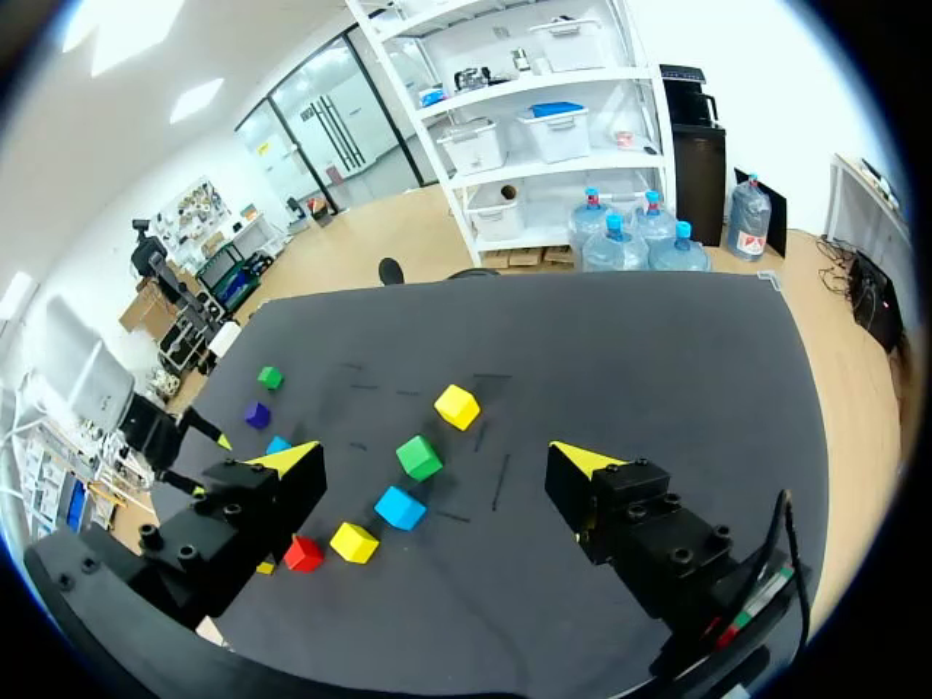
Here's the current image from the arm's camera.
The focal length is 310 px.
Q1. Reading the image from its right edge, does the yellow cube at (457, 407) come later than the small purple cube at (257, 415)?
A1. no

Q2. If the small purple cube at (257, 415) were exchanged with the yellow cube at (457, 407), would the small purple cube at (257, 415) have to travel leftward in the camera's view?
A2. no

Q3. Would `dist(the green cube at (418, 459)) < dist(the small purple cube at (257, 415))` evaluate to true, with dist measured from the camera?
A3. yes

